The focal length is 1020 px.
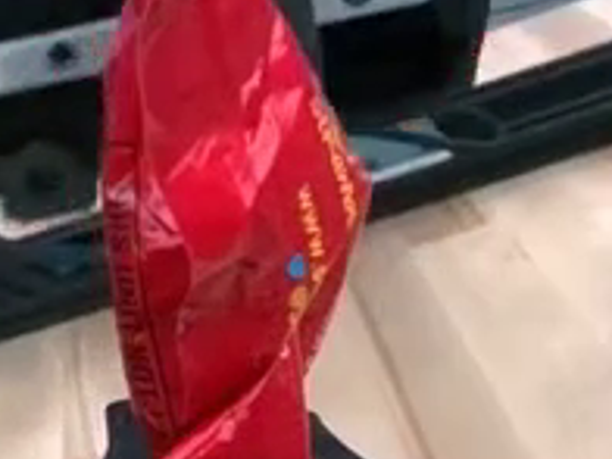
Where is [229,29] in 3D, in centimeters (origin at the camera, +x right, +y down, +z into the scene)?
(-0.6, -1.5, 8.0)

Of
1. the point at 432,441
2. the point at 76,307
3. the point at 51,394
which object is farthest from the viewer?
the point at 76,307

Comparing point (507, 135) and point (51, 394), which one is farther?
point (507, 135)

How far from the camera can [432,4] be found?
21.1 cm

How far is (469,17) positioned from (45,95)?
84 mm

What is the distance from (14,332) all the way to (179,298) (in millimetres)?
457

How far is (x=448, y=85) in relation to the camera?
22.0 centimetres

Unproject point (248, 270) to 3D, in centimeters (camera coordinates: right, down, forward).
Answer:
(-0.5, 0.3, 8.1)

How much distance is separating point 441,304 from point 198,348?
375 millimetres

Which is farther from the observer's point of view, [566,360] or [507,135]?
[507,135]

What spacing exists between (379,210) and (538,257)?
89 mm

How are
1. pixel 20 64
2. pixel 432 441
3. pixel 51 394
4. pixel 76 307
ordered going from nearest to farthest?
1. pixel 20 64
2. pixel 432 441
3. pixel 51 394
4. pixel 76 307

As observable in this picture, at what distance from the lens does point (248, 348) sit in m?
0.083

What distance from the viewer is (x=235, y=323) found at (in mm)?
82

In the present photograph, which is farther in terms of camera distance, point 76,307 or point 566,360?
point 76,307

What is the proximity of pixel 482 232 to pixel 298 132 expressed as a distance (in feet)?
1.366

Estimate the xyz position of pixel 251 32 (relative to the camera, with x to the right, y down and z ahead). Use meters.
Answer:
(-0.005, -0.015, 0.081)

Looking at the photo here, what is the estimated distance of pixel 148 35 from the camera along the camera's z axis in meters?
0.078

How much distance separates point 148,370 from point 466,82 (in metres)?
0.151

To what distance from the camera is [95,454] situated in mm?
416

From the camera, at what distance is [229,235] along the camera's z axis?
3.14 inches

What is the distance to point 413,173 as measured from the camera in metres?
0.519

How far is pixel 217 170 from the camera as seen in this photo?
0.080 meters
